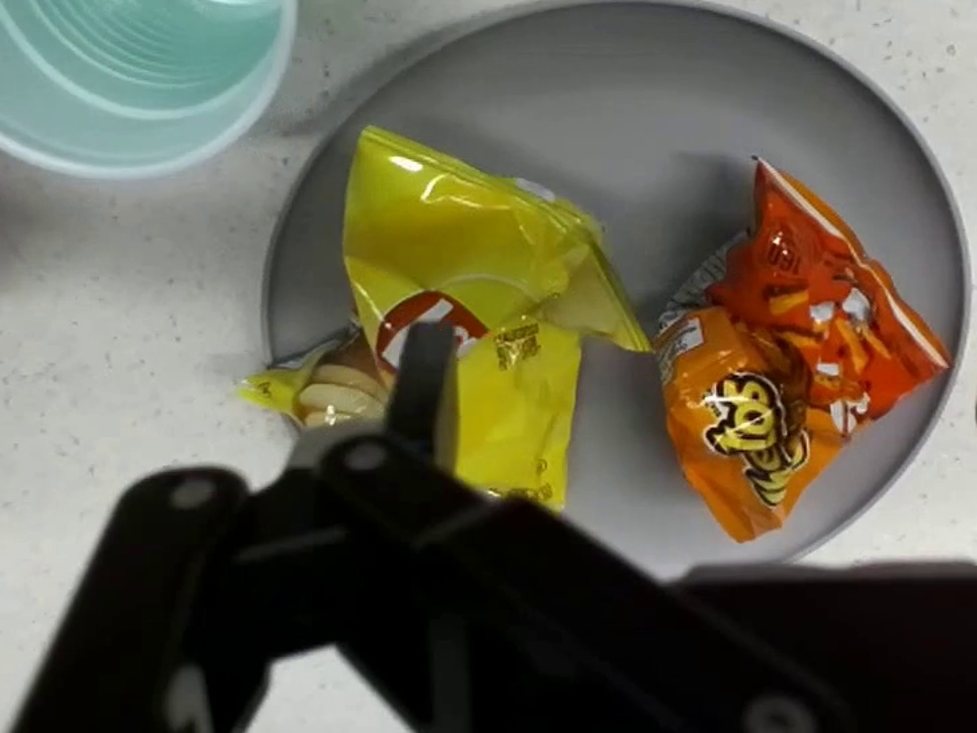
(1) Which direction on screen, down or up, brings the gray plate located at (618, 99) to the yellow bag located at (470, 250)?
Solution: Down.
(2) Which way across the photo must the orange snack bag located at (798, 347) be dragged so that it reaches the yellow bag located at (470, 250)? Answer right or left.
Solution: Left.
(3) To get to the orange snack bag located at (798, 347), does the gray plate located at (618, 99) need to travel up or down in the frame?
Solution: Down.
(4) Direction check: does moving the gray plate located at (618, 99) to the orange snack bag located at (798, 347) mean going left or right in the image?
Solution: Right.
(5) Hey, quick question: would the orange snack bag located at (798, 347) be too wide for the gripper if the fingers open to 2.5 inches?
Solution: Yes.
